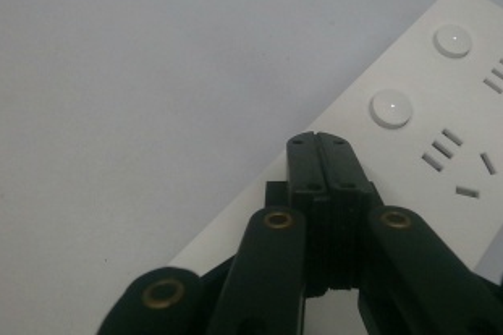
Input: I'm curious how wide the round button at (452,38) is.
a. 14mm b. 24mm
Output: a. 14mm
